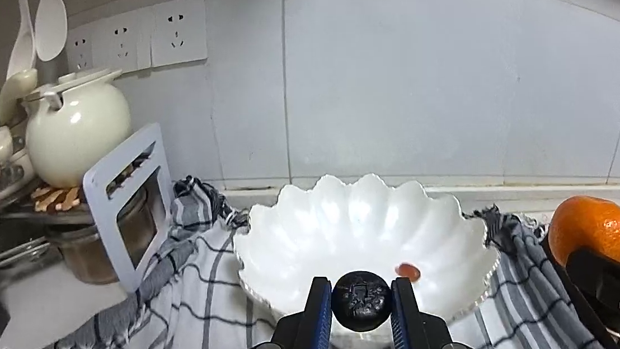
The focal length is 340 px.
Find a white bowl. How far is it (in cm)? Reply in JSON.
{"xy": [308, 233], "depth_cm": 43.8}
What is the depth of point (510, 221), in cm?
44.1
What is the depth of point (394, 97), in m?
0.453
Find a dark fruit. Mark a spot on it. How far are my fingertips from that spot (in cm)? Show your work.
Where the fingertips would meet: pixel (359, 288), depth ≈ 13.1 cm
Dark fruit: pixel (361, 299), depth ≈ 11.5 cm
Forward = object depth - fingertip depth = 11.5 - 13.1 = -1.6 cm
Right of the fingertips ≈ 0.1 cm
Down from the fingertips ≈ 0.0 cm
Total distance = √(forward² + right² + down²) = √((-1.6)² + 0.1² + 0.0²) = 1.6 cm
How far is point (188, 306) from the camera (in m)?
0.334
